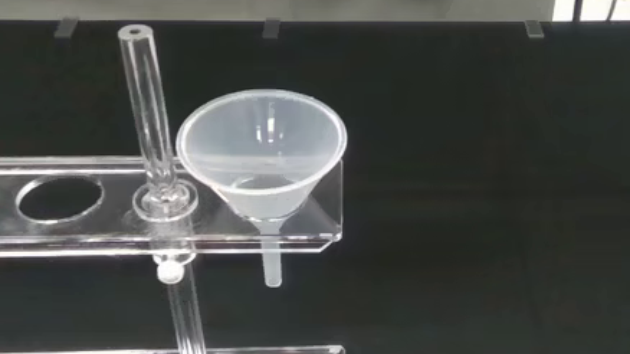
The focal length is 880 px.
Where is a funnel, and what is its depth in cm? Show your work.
Pixel: (262, 144)
Edge pixels: (177, 137), (305, 199)
Span in the image = √((305 − 177)² + (199 − 137)²) = 142 px
Real span ≈ 7.6 cm
Depth = focal length × real span / span in the image = 880 × 7.6 / 142 = 47.1 cm
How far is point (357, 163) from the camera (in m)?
0.833
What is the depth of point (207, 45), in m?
0.983
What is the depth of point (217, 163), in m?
0.490
